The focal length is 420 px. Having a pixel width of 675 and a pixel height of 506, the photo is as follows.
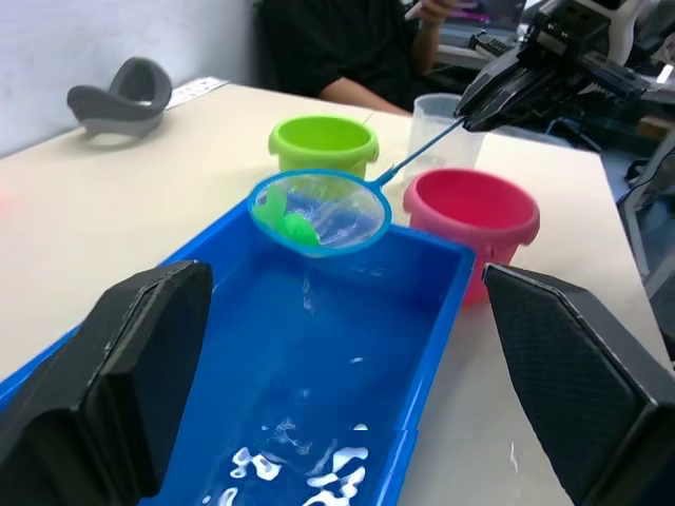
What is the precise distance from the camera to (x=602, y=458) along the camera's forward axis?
0.062 m

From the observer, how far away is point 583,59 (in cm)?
24.9

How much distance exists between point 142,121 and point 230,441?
539 mm

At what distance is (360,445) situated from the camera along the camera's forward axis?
0.256m

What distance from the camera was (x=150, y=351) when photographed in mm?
63

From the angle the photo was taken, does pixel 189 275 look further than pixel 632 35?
No

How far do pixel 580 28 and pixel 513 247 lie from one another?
0.510 ft

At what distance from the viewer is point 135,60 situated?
711mm

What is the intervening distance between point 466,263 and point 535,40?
154mm

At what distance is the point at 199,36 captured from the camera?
2.875ft

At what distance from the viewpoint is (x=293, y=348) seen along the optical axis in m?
0.320

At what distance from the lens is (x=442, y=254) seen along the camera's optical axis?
322 mm

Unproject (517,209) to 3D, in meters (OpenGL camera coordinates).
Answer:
(0.172, 0.038, -0.387)

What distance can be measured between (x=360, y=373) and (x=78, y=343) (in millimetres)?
259

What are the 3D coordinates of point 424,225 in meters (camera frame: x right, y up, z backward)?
(0.074, 0.021, -0.340)

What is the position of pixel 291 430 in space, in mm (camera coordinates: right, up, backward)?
(-26, -115, -266)

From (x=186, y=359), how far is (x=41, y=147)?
705 mm

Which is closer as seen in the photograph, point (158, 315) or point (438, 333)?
point (158, 315)

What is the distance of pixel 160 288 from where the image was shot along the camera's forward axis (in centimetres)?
7.3

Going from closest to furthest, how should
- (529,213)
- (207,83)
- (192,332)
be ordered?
1. (192,332)
2. (529,213)
3. (207,83)

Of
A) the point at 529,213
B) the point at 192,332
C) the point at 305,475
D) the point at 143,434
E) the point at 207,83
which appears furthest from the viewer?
the point at 207,83

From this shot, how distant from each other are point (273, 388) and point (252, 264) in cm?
12.3
